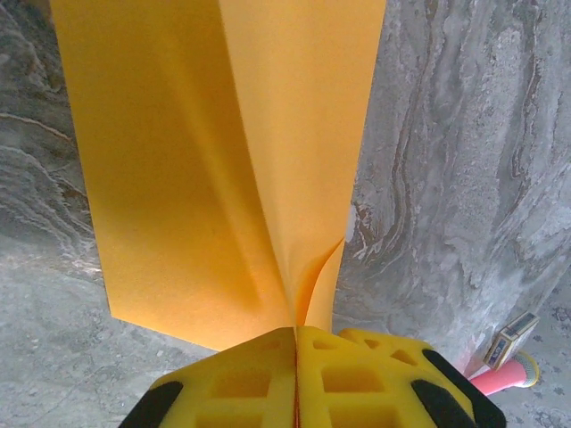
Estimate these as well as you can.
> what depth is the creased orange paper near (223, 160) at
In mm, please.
Looking through the camera, the creased orange paper near (223, 160) is about 97 millimeters away.
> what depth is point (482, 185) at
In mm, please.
Looking through the camera, point (482, 185) is about 225 millimeters away.
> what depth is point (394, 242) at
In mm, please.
Looking through the camera, point (394, 242) is about 192 millimeters away.
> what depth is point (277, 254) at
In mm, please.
Looking through the camera, point (277, 254) is about 125 millimeters away.
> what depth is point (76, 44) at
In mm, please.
Looking through the camera, point (76, 44) is about 72 millimeters away.
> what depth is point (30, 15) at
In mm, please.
Looking through the camera, point (30, 15) is about 68 millimeters away.
